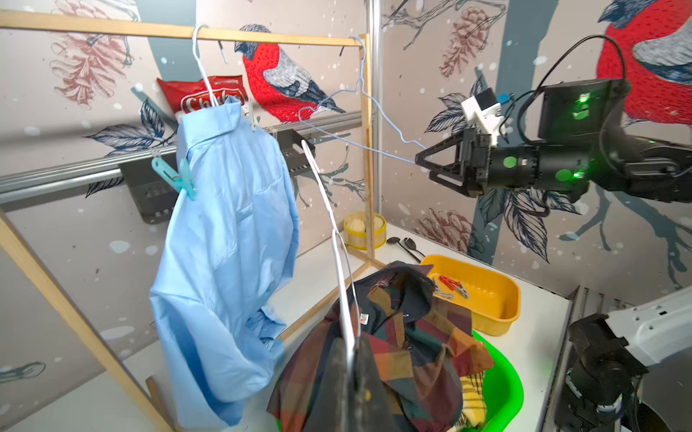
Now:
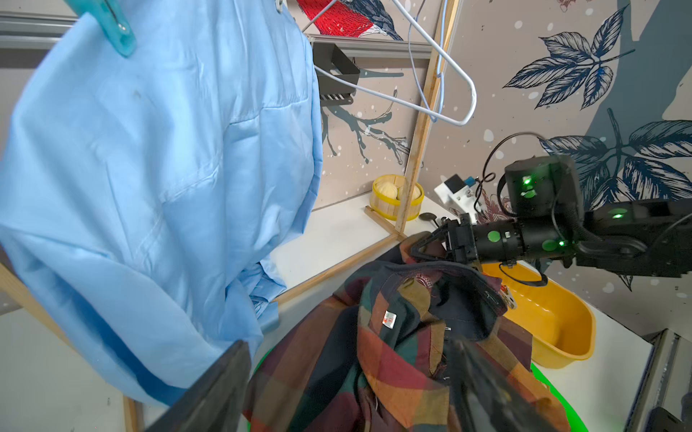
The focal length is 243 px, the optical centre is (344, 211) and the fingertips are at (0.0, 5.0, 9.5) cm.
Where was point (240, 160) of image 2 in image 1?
[243, 233]
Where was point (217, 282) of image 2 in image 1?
[239, 321]
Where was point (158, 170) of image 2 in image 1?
[209, 252]
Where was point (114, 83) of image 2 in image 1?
[192, 215]
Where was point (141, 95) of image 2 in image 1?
[201, 216]
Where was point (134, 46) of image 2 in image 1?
[197, 194]
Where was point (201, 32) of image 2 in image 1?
[221, 171]
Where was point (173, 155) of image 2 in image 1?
[214, 241]
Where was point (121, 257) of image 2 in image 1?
[203, 302]
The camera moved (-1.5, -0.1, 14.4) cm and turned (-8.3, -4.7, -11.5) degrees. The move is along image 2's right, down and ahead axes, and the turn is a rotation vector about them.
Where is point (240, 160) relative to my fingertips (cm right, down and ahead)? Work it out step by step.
Same point in image 1: (243, 233)
Lens distortion: small
Without the rotation = (243, 233) rotated by (8.3, 4.7, 11.5) degrees = (266, 180)
Disparity in x = 266 - 240 = 26 px
Pixels from centre = 266 - 344 = -78 px
Depth = (focal length * move right - pixels from centre * move ahead) / disparity = (243 * (-1.5) - (-78) * 14.4) / 26 = (-364.5 - (-1123.2)) / 26 = 758.7 / 26 = 29.2 cm
Right of the camera ≈ -12.4 cm
Down from the camera ≈ -5.7 cm
From the fingertips = (right, down, depth) - fingertips = (-12.4, -5.7, 29.2) - (0.0, 5.0, 9.5) = (-12.4, -10.7, 19.7) cm
Between the fingers? no
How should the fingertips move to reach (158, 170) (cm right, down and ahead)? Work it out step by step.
Same point in image 1: (209, 252)
Lens distortion: small
Without the rotation = (209, 252) rotated by (8.3, 4.7, 11.5) degrees = (233, 191)
Disparity in x = 233 - 158 = 75 px
Pixels from centre = 233 - 344 = -111 px
Depth = (focal length * move right - pixels from centre * move ahead) / disparity = (243 * (-1.5) - (-111) * 14.4) / 75 = (-364.5 - (-1598.4)) / 75 = 1233.9 / 75 = 16.5 cm
Right of the camera ≈ -12.6 cm
Down from the camera ≈ -2.6 cm
From the fingertips = (right, down, depth) - fingertips = (-12.6, -2.6, 16.5) - (0.0, 5.0, 9.5) = (-12.6, -7.6, 7.0) cm
Between the fingers? no
